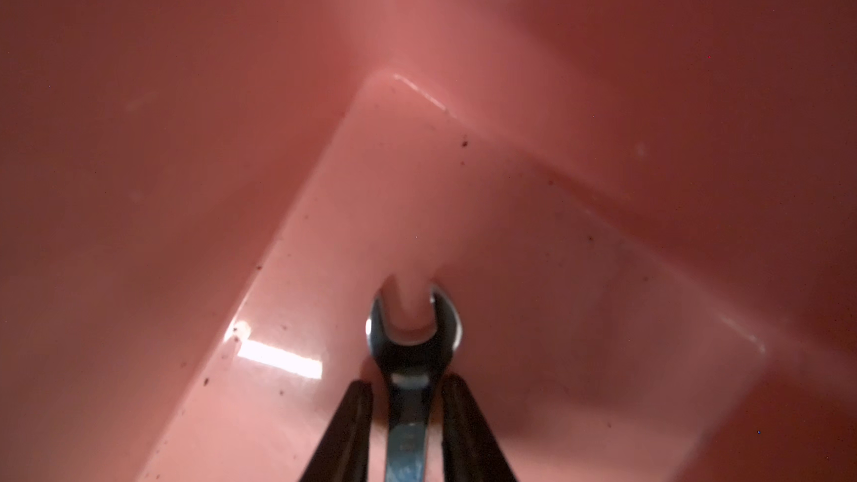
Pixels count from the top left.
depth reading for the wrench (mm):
92
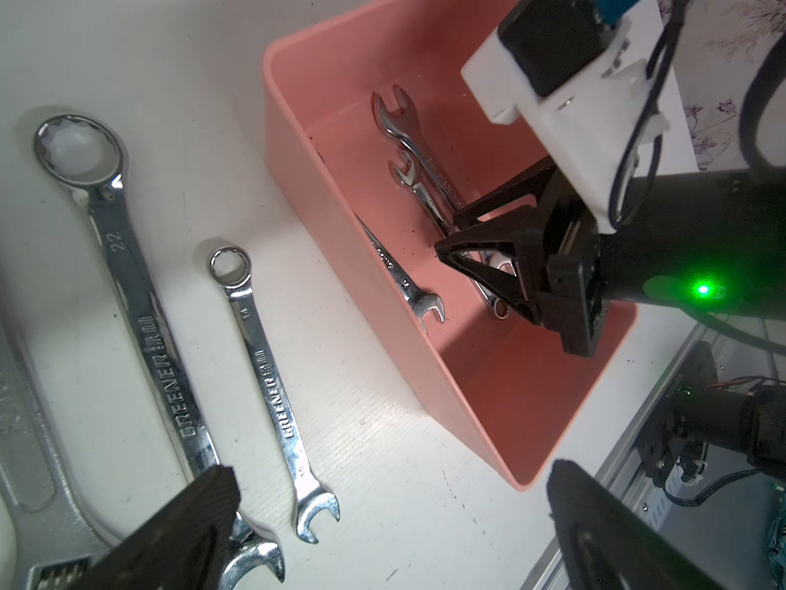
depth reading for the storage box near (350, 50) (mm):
164
